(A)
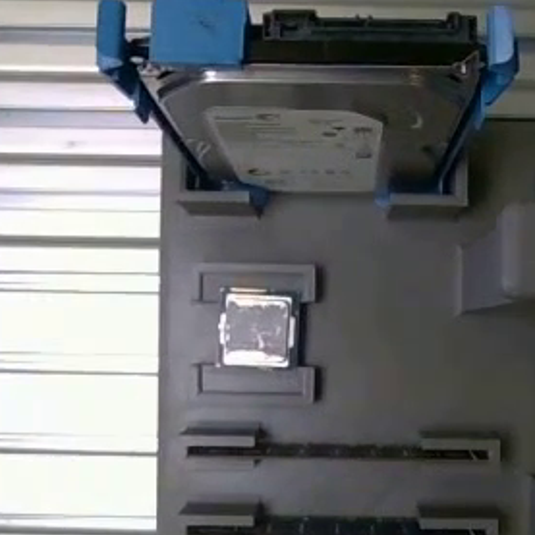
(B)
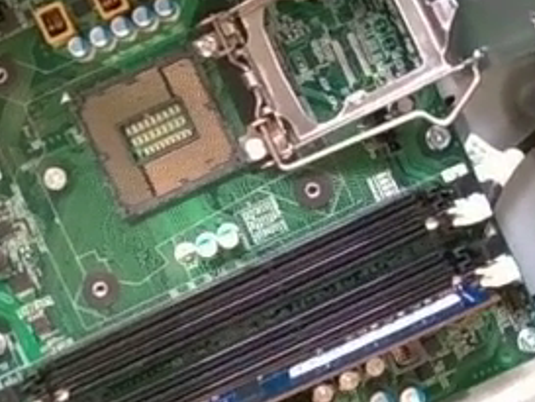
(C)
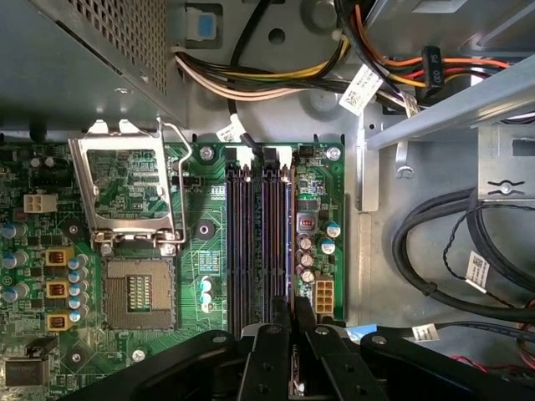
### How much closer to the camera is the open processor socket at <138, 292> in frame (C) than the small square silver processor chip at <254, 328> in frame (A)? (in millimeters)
161 mm

